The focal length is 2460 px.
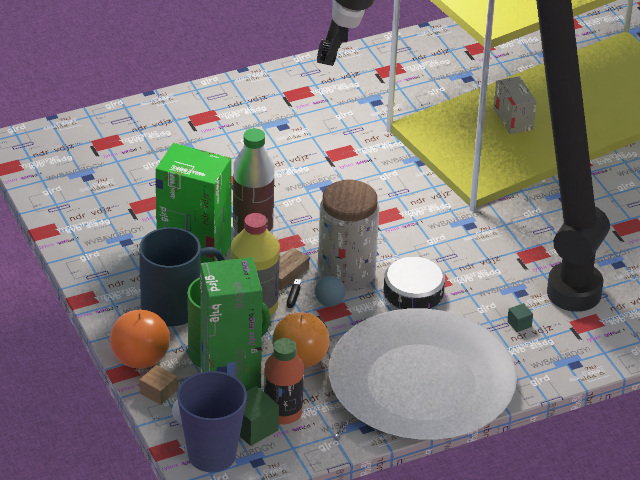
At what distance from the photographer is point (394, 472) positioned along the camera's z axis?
13.319 ft

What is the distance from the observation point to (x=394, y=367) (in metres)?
3.343

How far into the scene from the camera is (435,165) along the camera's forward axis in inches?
143.92

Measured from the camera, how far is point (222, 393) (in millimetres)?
3190

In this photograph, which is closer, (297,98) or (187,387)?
(187,387)

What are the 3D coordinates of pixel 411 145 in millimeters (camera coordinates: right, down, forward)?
(137, -142, 3696)

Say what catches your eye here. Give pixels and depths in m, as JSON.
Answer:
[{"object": "box", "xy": [514, 105], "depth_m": 3.681}, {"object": "mug", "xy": [170, 272], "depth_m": 3.332}]

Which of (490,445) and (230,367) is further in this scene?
(490,445)

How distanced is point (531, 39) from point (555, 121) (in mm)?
675

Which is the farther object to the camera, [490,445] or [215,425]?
[490,445]

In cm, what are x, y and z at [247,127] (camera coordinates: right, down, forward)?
(-11.0, -17.1, 373.6)

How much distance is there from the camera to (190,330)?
3.312m

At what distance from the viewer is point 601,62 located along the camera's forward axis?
151.99 inches

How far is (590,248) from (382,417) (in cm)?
37.7

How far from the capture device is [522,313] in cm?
340.1

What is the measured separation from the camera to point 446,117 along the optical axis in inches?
147.39

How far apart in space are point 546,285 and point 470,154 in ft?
0.949

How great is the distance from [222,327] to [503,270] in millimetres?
513
